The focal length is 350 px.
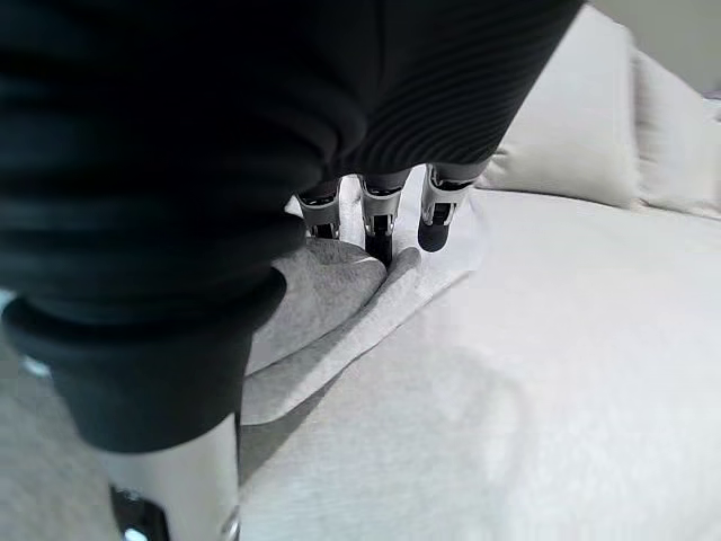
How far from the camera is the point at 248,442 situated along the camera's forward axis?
12.3cm

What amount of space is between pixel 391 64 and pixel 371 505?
0.428ft

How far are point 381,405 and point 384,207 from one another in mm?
82

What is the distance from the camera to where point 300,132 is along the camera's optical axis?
2.38 inches

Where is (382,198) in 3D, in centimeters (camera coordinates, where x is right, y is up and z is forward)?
(1.6, 3.6, 14.3)

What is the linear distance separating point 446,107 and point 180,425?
8.4 centimetres

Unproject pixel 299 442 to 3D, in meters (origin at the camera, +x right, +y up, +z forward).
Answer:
(-0.016, -0.055, 0.127)

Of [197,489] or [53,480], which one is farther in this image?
[53,480]

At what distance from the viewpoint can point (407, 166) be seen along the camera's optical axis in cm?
9.9

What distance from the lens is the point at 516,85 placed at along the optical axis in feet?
0.252

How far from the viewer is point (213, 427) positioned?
0.227 feet

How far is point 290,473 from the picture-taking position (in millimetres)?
121

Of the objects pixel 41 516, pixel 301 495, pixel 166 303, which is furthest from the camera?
pixel 301 495

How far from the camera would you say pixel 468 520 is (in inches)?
5.12

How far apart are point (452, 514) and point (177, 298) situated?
0.128 meters

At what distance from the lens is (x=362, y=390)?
0.148 meters

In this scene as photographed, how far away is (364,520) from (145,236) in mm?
118

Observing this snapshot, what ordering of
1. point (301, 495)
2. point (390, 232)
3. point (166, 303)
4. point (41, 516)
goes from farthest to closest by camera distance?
point (390, 232), point (301, 495), point (41, 516), point (166, 303)

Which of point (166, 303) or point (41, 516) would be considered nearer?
point (166, 303)

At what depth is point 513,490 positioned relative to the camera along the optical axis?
0.455 feet

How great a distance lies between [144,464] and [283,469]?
6.5 cm

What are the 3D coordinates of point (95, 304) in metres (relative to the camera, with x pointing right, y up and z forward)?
(-0.038, -0.003, 0.054)
